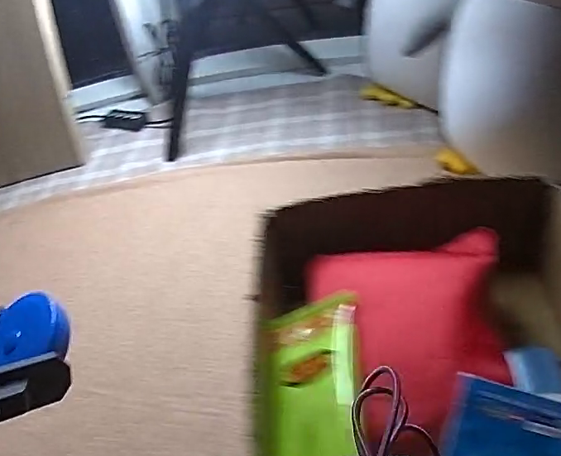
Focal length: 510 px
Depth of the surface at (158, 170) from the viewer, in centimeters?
~46.5 centimeters
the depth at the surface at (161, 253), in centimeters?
~37.4 centimeters
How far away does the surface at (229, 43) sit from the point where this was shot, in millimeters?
~584 millimeters
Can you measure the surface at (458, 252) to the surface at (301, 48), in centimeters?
~34.3 centimeters
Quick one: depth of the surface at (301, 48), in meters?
~0.512 meters
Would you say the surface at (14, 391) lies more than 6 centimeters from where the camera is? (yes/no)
Yes
